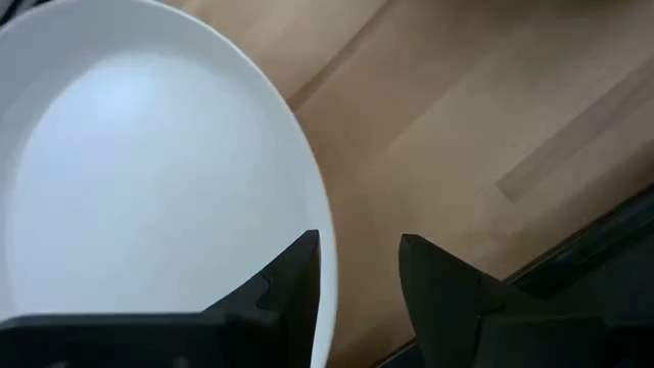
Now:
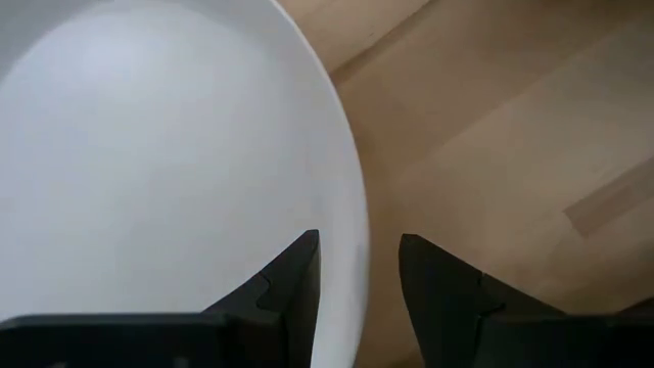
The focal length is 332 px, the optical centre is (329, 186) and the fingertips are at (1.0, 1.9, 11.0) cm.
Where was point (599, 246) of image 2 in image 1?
[526, 209]
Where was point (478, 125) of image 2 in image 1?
[417, 123]
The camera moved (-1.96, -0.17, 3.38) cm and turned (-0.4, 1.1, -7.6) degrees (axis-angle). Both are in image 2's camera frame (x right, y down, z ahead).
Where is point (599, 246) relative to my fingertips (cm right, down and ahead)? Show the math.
Same point in image 1: (526, 209)
Lens distortion: small
Corrected for the turn = (526, 209) rotated by (0.4, -1.1, 7.6) degrees = (513, 232)
Disparity in x = 513 - 599 = -86 px
Pixels from centre = 513 - 329 = 184 px
Depth = (focal length · move right - pixels from centre · move ahead) / disparity = (332 · (-1.96) - 184 · 3.38) / (-86) = (-650.72 - 621.92) / (-86) = -1272.64 / (-86) = 14.8 cm
Right of the camera ≈ 12.2 cm
Down from the camera ≈ 2.8 cm
From the fingertips = (right, down, depth) - fingertips = (12.2, 2.8, 14.8) - (1.0, 1.9, 11.0) = (11.2, 0.9, 3.8) cm
Would the fingertips close on that exact spot? no
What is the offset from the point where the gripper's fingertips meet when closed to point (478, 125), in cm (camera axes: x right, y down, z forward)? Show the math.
Same point in image 1: (417, 123)
Lens distortion: small
Corrected for the turn = (417, 123) rotated by (0.4, -1.1, 7.6) degrees = (418, 133)
Disparity in x = 418 - 478 = -60 px
Pixels from centre = 418 - 329 = 89 px
Depth = (focal length · move right - pixels from centre · move ahead) / disparity = (332 · (-1.96) - 89 · 3.38) / (-60) = (-650.72 - 300.82) / (-60) = -951.54 / (-60) = 15.9 cm
Right of the camera = (x - centre x) · depth / focal length = (478 - 329) · 15.9 / 332 = 7.1 cm
Down from the camera = (y - centre y) · depth / focal length = (125 - 186) · 15.9 / 332 = -2.9 cm
From the fingertips = (right, down, depth) - fingertips = (7.1, -2.9, 15.9) - (1.0, 1.9, 11.0) = (6.1, -4.8, 4.9) cm
Would the fingertips close on that exact spot? no
